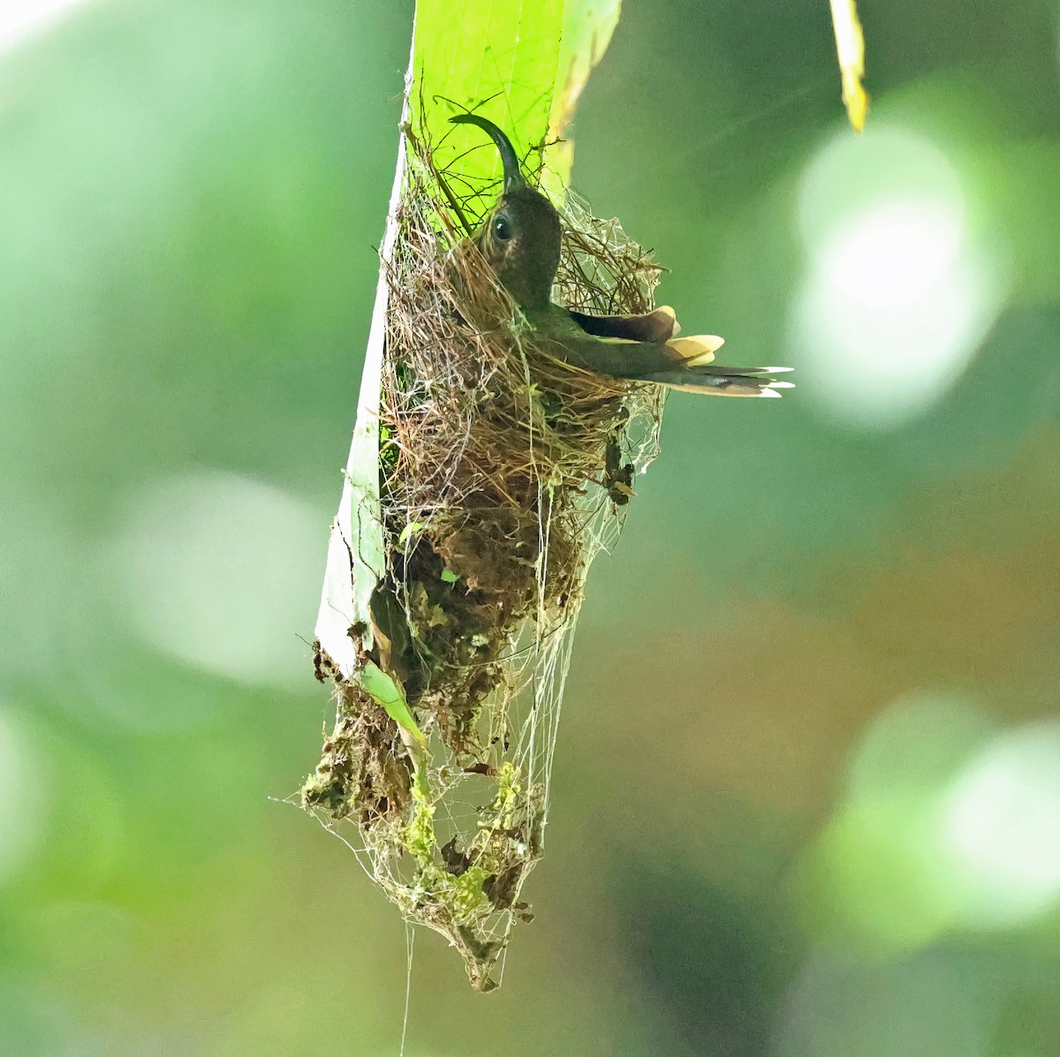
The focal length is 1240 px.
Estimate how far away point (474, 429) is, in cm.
30.0
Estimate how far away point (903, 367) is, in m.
0.458
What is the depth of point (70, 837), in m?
0.463
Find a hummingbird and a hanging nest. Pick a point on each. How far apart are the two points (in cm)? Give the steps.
Hummingbird: at (579, 333), depth: about 29.0 cm
Hanging nest: at (480, 562), depth: about 30.9 cm
Offset across the image: about 5.9 cm
Depth offset = 30.9 - 29.0 = 1.9 cm
Total distance = sqrt(offset across the image^2 + depth offset^2) = sqrt(5.9^2 + 1.9^2) = 6.2 cm
